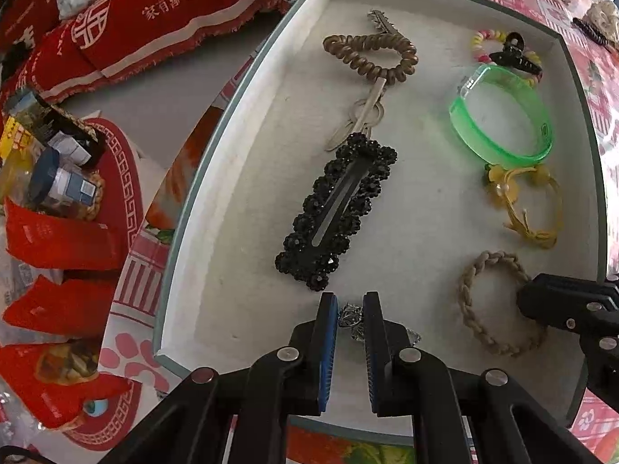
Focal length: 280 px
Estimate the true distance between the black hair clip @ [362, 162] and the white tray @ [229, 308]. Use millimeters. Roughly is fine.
Somewhere around 100 mm.
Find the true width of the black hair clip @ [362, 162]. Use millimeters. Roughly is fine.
I'd put it at 28 mm.
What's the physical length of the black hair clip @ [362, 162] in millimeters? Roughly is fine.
I'd say 78 mm.
